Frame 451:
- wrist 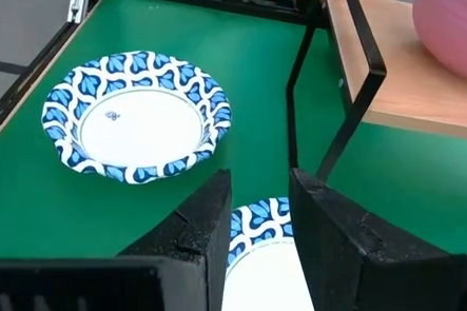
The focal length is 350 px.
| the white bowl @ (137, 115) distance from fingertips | 315 mm. |
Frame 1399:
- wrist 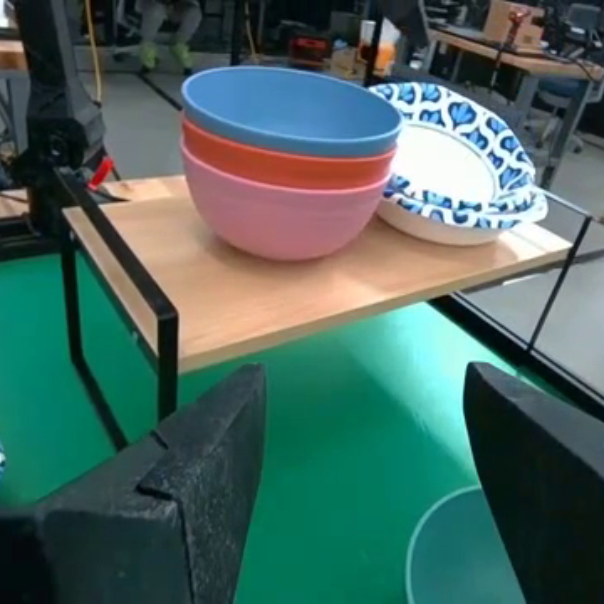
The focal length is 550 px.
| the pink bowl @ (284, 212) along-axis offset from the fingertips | 239 mm. |
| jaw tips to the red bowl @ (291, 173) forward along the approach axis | 232 mm. |
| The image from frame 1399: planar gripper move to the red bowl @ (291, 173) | 33 mm to the left, 11 mm up. |
